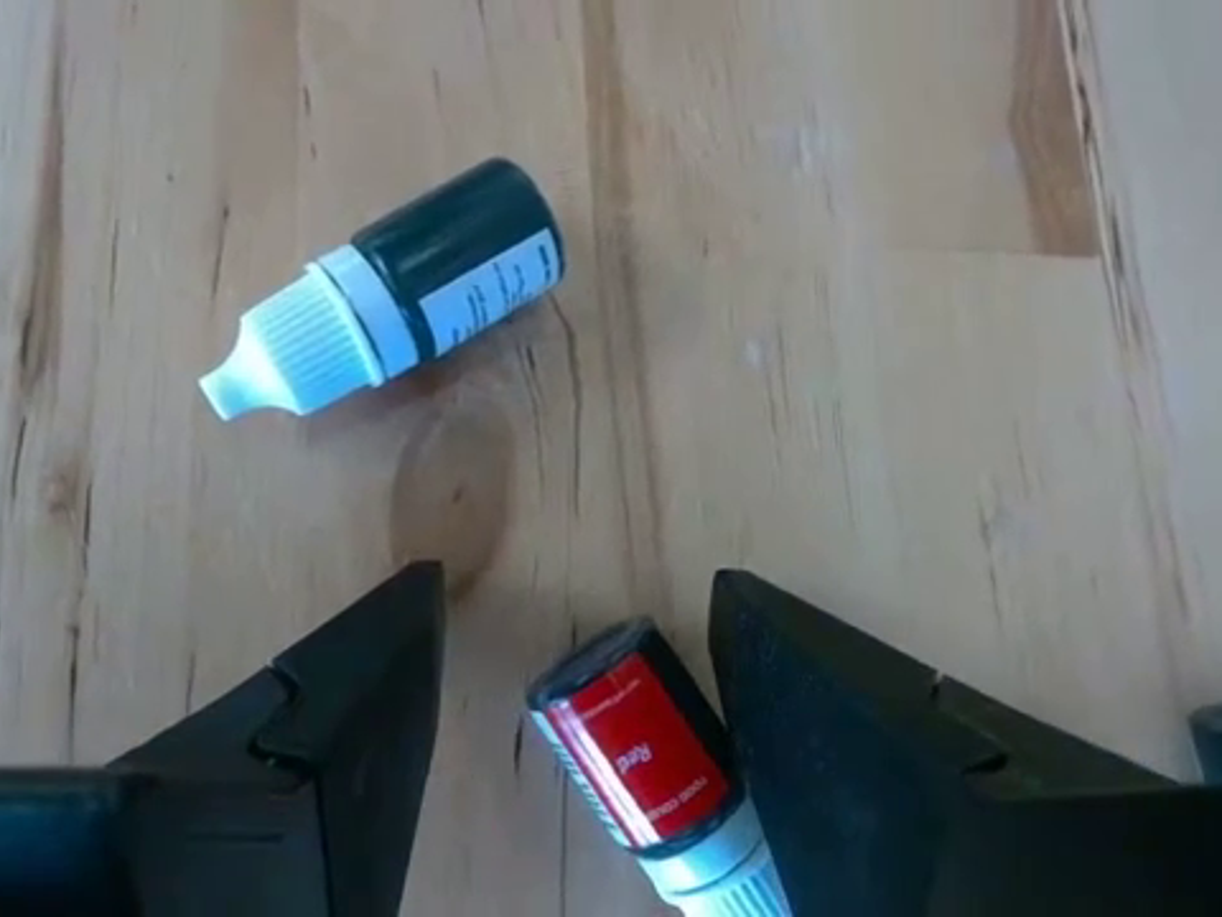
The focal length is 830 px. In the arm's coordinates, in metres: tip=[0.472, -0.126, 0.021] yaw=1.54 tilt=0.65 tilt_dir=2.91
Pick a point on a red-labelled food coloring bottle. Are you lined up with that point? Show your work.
Red-labelled food coloring bottle: at (622, 714)
Going straight down, the gripper lands at: (586, 612)
Gap right in the image ~ 0.000 m
Gap up in the image ~ -0.013 m
Image right, in the arm's axes = (cos(yaw), sin(yaw)) = (cos(1.54), sin(1.54)) = (0.031, 1.000)
Image up, in the arm's axes = (-sin(yaw), cos(yaw)) = (-1.000, 0.031)
Move = gap right * image right + gap up * image up = 0.000 * (0.031, 1.000) + (-0.013) * (-1.000, 0.031) = (0.013, 0.000) m
New position = tip + move = (0.472, -0.126) + (0.013, 0.000) = (0.485, -0.126) m
Length of the move = sqrt(0.013**2 + 0.000**2) = 0.013 m
Lined up (within 0.02 m)? 0.013 < 0.02, so yes
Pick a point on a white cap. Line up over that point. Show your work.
White cap: at (299, 360)
Going straight down, the gripper lands at: (586, 612)
Gap right in the image ~ -0.039 m
Gap up in the image ~ 0.028 m
Image right, in the arm's axes = (cos(yaw), sin(yaw)) = (cos(1.54), sin(1.54)) = (0.031, 1.000)
Image up, in the arm's axes = (-sin(yaw), cos(yaw)) = (-1.000, 0.031)
Move = gap right * image right + gap up * image up = -0.039 * (0.031, 1.000) + 0.028 * (-1.000, 0.031) = (-0.029, -0.038) m
New position = tip + move = (0.472, -0.126) + (-0.029, -0.038) = (0.443, -0.164) m
Length of the move = sqrt((-0.029)**2 + (-0.038)**2) = 0.048 m
Lined up before the move (within 0.02 m)? 0.048 >= 0.02, so no
